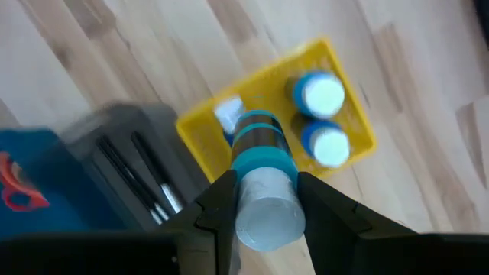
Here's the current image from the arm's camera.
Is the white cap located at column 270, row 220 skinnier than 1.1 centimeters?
No
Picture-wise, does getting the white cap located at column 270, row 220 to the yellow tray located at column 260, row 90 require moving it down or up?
Up
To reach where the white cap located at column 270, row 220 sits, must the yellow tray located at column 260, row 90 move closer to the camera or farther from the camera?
Closer
